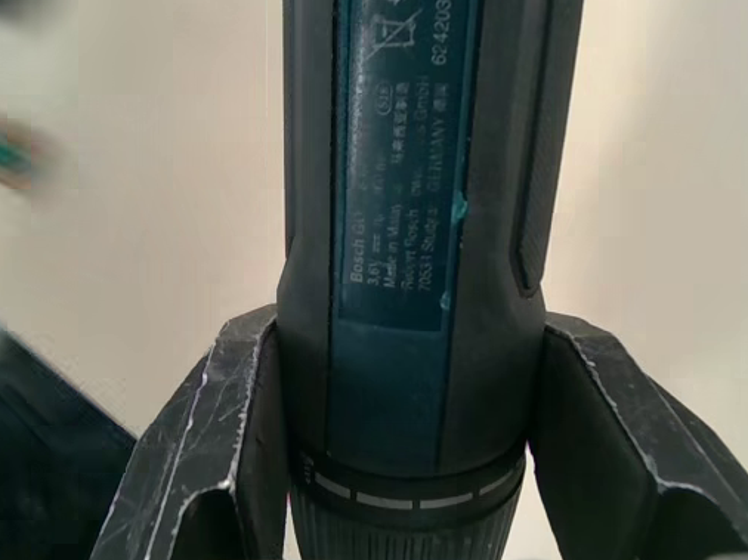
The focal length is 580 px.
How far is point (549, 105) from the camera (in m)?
0.065
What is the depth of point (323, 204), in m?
0.068
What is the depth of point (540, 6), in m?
0.061
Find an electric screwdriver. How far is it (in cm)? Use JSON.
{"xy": [432, 16], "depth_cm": 5.9}
